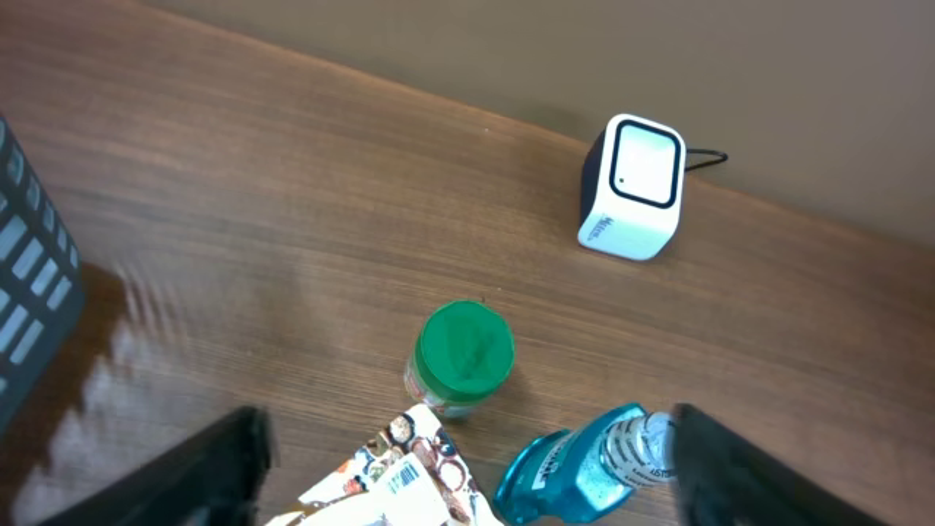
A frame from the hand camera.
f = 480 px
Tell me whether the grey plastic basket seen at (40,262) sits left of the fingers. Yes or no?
yes
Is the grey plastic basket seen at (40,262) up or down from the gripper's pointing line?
down
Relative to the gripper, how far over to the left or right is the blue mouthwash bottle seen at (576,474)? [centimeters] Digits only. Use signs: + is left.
-5.7
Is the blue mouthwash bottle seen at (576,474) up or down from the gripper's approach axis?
down
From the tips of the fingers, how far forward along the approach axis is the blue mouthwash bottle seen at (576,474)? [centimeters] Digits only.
10.4
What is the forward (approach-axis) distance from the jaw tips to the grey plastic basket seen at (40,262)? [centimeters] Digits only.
16.8
